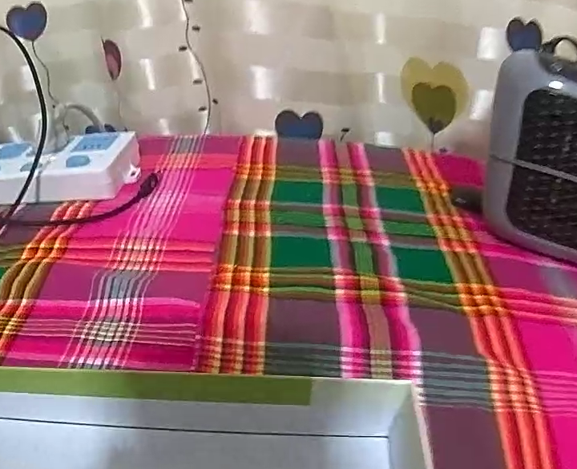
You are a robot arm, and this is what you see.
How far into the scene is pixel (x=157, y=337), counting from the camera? 23.1 centimeters
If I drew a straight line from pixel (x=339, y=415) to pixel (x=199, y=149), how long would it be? 30.2 centimeters
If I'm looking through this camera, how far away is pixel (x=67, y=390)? 16.9 centimeters
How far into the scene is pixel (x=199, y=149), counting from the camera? 42.8 centimeters
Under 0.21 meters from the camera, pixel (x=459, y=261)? No
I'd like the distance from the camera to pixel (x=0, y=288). 25.6 centimeters
